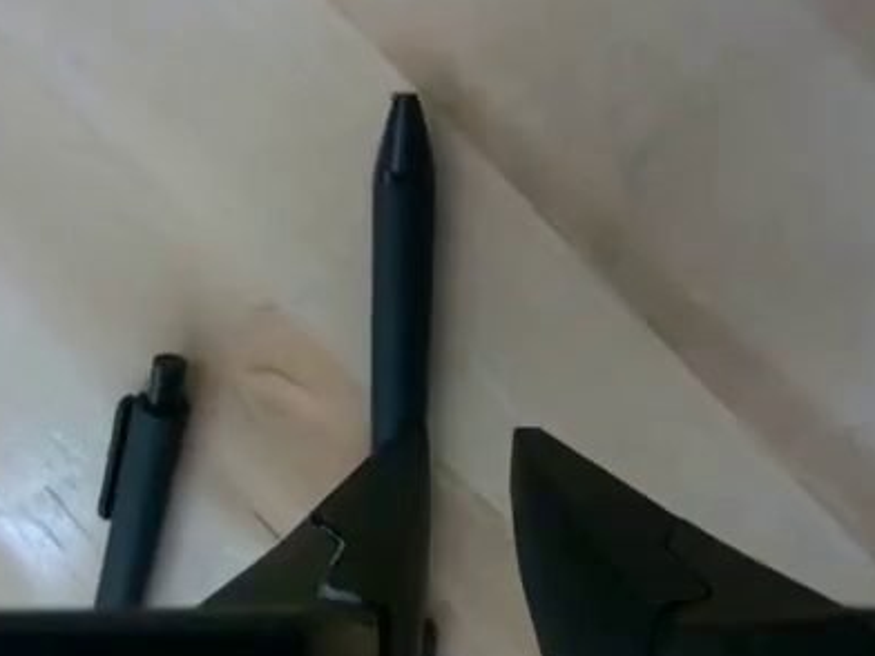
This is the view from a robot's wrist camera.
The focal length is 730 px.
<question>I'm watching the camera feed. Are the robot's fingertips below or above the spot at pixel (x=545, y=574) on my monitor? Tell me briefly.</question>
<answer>The robot's fingertips appear above the spot at pixel (x=545, y=574) in the picture.</answer>
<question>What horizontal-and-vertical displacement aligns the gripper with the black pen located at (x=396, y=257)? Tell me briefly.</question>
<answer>Shift it 1.1cm to the left and 2.4cm up.</answer>
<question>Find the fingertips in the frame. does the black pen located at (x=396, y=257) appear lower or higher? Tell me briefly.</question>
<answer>In the frame, the black pen located at (x=396, y=257) appears higher than the fingertips.</answer>
